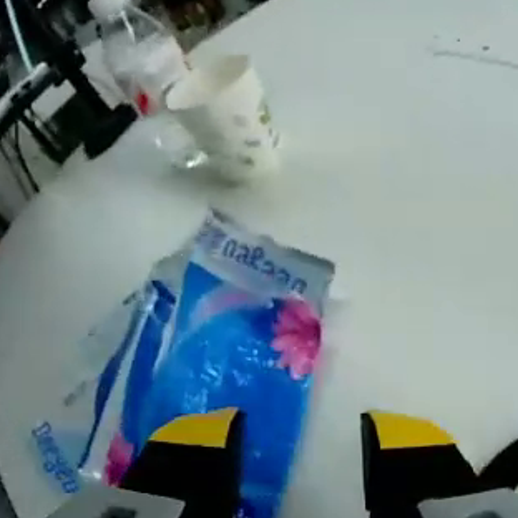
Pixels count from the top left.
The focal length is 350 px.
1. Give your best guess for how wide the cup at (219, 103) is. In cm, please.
A gripper closing on the cup at (219, 103) needs an opening of about 5.2 cm.
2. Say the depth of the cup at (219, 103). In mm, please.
Seen from the camera, the cup at (219, 103) lies at a depth of 201 mm.
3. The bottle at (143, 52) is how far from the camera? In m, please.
From the lens, the bottle at (143, 52) is about 0.217 m away.
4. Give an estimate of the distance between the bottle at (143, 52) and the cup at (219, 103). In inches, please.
Measured point to point, the bottle at (143, 52) and the cup at (219, 103) are 3.5 in apart.
